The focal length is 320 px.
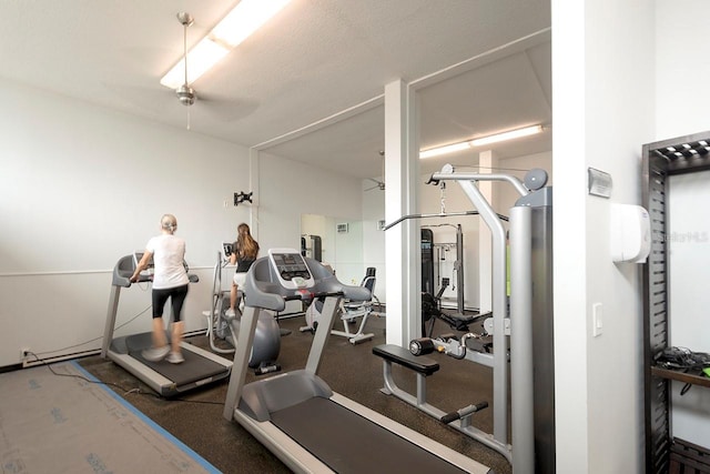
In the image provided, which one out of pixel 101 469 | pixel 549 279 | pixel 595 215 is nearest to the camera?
pixel 595 215

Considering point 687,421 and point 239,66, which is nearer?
point 687,421

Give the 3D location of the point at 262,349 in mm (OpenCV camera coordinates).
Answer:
(-1000, 1210, 3508)

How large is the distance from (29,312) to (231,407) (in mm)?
3060

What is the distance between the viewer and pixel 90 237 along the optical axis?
13.5 feet

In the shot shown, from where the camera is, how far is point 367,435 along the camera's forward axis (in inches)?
82.4

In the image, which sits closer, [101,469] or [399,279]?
[101,469]

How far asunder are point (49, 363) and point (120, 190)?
86.7 inches

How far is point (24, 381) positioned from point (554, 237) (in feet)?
15.6

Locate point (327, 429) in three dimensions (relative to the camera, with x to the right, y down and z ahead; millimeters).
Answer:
(-180, 1273, 2154)

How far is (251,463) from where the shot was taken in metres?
2.01

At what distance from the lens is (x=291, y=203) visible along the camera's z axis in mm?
6688

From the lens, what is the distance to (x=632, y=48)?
4.79ft

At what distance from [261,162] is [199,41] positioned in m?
3.29

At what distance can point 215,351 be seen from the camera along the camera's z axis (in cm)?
419

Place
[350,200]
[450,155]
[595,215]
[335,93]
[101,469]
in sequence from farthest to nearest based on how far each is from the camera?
[350,200] > [450,155] > [335,93] > [101,469] > [595,215]

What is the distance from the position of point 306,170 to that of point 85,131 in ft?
12.4

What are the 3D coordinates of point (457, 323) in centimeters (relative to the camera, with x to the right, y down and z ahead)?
(111, 94, 352)

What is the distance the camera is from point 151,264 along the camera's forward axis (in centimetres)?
405

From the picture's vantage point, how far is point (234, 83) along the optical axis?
363 centimetres

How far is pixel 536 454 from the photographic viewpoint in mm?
1549

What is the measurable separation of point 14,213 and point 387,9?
14.5 ft

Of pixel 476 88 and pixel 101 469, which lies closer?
pixel 101 469
